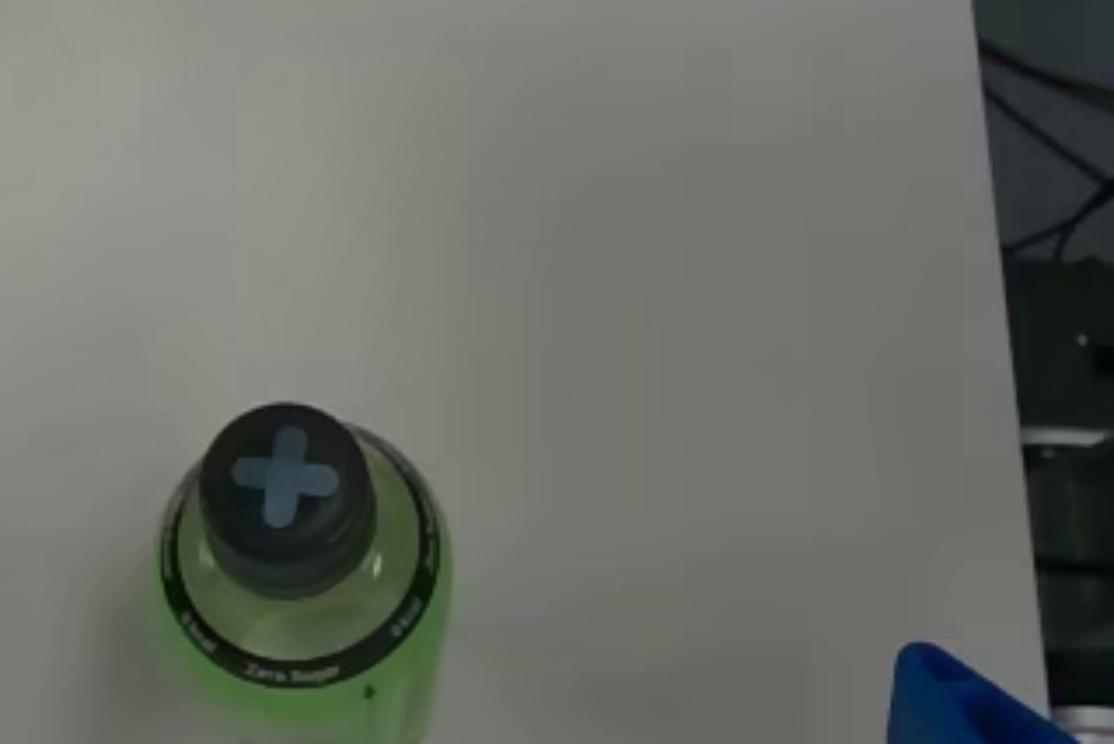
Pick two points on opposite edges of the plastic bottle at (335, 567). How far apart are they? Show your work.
Actual size ~ 6.0 cm
Endpoints: (223, 703), (415, 472)
Size in pixels = sqrt((415 - 223)**2 + (703 - 472)**2) = 300 px
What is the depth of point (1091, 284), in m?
1.099
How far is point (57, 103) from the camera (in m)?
0.518
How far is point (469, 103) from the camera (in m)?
0.518
